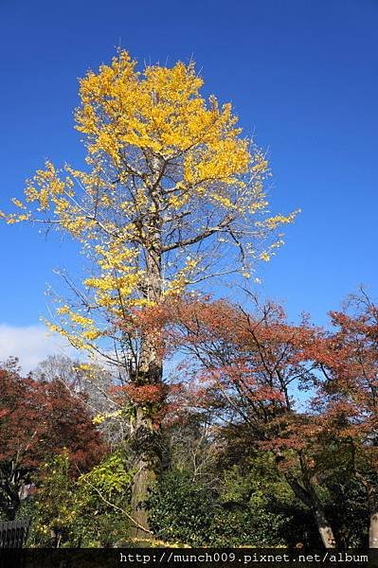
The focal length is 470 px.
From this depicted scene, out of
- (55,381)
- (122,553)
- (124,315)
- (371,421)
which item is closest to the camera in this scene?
(371,421)

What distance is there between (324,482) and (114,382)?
4823 millimetres

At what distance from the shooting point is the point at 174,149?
9992 millimetres

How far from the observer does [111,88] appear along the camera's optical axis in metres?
9.54

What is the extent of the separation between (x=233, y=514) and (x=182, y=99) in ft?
26.7

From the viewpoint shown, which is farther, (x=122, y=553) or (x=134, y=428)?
(x=134, y=428)

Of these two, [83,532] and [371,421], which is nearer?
[371,421]

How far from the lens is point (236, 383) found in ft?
23.6

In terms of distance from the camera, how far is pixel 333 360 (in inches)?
264

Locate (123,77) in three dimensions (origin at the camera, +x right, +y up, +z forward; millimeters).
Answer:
(-1346, 4261, 9773)

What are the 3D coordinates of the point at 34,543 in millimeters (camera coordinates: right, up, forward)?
(-2813, -4737, 8648)

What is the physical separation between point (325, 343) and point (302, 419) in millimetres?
1155

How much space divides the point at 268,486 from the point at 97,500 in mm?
3310

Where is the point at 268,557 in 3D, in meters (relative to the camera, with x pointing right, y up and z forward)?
(1.24, -4.27, 7.43)

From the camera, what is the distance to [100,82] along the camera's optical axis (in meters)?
9.71

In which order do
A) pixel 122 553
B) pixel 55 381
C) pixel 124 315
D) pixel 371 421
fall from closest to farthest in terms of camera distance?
pixel 371 421, pixel 122 553, pixel 124 315, pixel 55 381

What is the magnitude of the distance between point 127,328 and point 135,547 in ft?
12.1

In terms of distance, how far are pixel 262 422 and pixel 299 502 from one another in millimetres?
2591

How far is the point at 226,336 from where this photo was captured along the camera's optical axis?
24.6 ft

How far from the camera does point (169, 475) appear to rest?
29.5 ft

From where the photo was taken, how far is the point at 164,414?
8695 mm

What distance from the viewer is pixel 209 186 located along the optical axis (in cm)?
1034

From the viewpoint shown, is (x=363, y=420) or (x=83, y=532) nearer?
(x=363, y=420)
